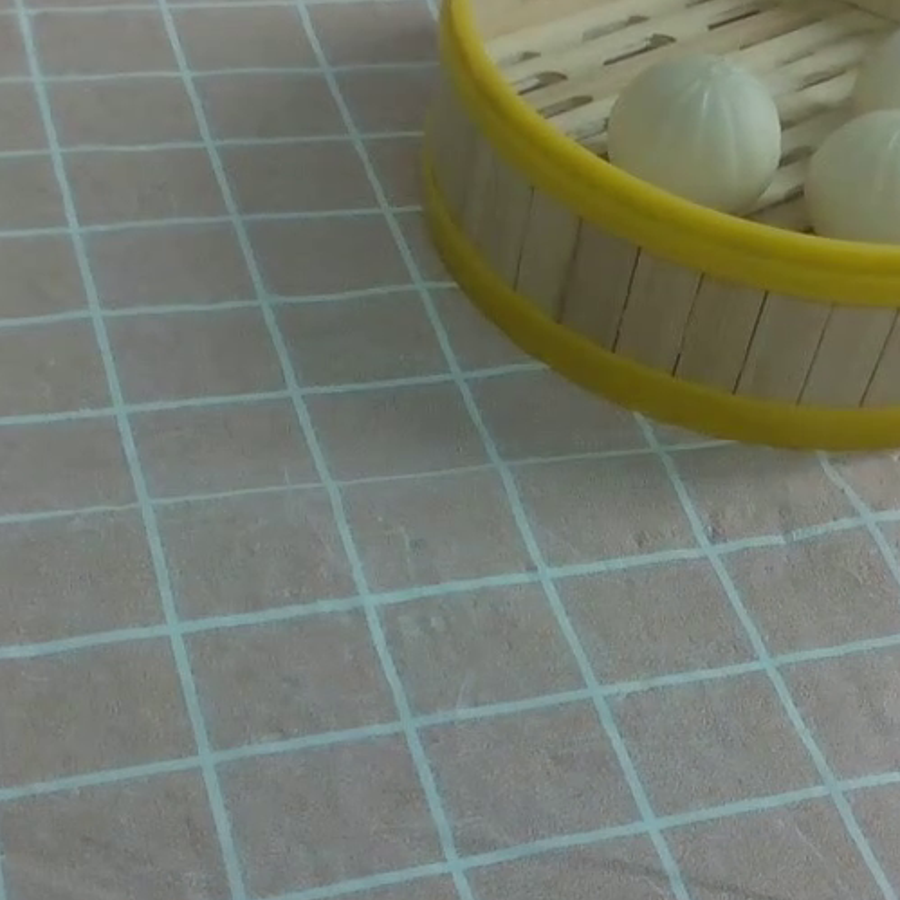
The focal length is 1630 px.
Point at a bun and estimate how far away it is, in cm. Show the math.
Pixel: (695, 128)
Edge pixels: (624, 90), (778, 160)
Apparent size = √((778 - 624)² + (160 - 90)²) = 169 px
Physical size ≈ 5.0 cm
Distance = focal length · physical size / apparent size = 1630 · 5.0 / 169 = 48.2 cm
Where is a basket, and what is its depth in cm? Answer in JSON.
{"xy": [774, 329], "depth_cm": 45.1}
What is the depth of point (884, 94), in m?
0.510
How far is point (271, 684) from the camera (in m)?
0.399
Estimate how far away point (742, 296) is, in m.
0.444
